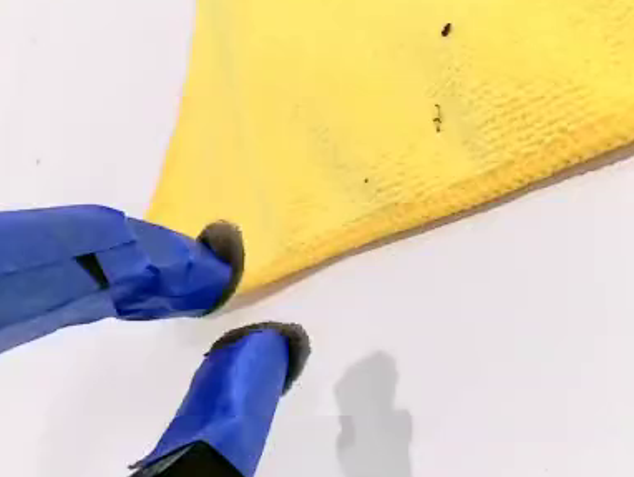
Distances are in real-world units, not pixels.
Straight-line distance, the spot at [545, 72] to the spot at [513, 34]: 1.5 centimeters.
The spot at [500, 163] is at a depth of 16.5 centimeters.
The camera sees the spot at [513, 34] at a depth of 17.0 centimeters.
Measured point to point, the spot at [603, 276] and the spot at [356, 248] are 7.1 centimeters apart.
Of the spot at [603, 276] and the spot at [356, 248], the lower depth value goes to the spot at [603, 276].
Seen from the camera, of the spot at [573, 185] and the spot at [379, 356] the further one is the spot at [379, 356].
